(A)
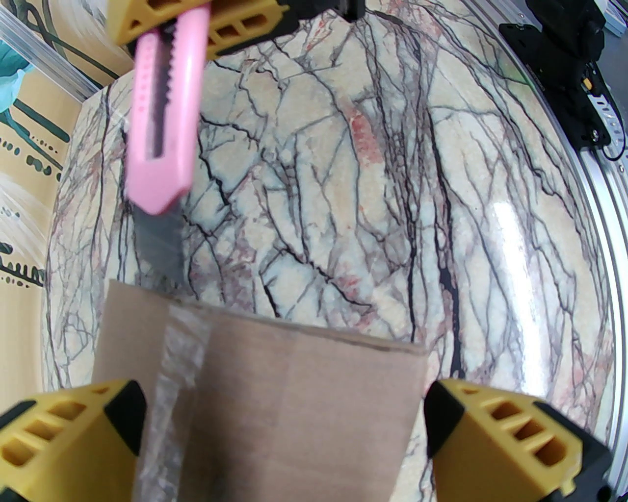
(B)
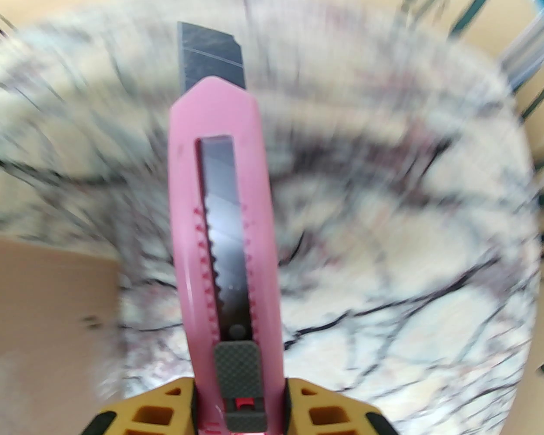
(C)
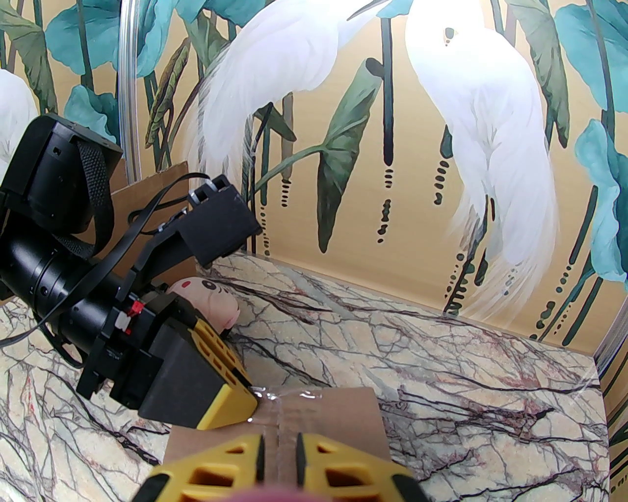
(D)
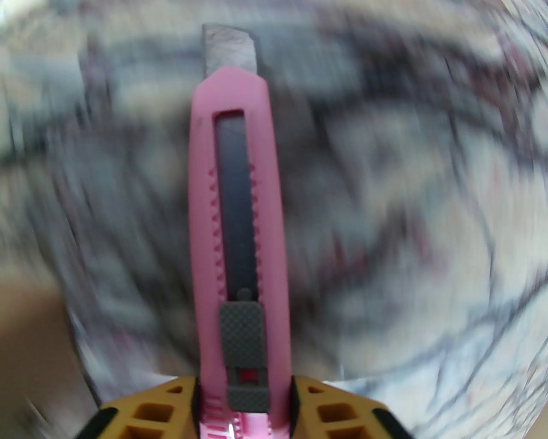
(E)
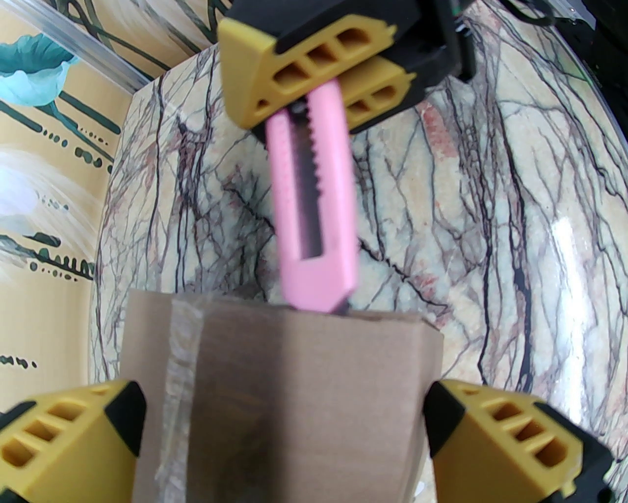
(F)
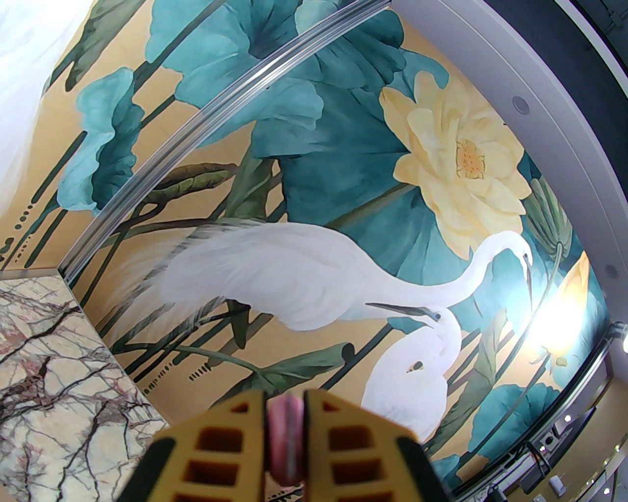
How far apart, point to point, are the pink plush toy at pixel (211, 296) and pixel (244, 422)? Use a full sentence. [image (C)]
The straight-line distance between the pink plush toy at pixel (211, 296) and pixel (244, 422) is 9.5 inches.

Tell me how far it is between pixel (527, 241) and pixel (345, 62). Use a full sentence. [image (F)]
The direct distance between pixel (527, 241) and pixel (345, 62) works out to 20.7 inches.

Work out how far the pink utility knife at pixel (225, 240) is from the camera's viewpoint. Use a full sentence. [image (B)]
The pink utility knife at pixel (225, 240) has a depth from the camera of 2.8 inches.

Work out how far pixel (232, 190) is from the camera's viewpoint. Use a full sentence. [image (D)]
Relative to the camera, pixel (232, 190) sits at a depth of 3.1 inches.

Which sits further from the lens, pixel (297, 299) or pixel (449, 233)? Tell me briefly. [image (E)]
For pixel (449, 233) versus pixel (297, 299), the deeper object is pixel (449, 233).

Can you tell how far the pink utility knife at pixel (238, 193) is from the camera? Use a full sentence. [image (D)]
From where the picture was taken, the pink utility knife at pixel (238, 193) is about 3.1 inches away.

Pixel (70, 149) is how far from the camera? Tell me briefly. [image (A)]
Pixel (70, 149) appears at a camera distance of 19.1 inches.

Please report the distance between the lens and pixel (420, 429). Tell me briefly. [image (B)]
In camera coordinates, pixel (420, 429) has a depth of 7.1 inches.

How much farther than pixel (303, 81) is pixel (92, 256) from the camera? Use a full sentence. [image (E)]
Behind pixel (303, 81), at a greater camera distance, sits pixel (92, 256), by 15.2 inches.

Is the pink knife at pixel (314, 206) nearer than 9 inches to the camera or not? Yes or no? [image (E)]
yes

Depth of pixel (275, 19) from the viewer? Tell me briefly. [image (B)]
The camera is separated from pixel (275, 19) by 9.2 inches.

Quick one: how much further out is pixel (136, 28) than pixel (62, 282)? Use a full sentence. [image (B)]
Behind pixel (62, 282), at a greater camera distance, sits pixel (136, 28), by 4.2 inches.

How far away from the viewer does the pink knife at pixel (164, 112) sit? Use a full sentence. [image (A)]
In camera coordinates, the pink knife at pixel (164, 112) has a depth of 3.9 inches.

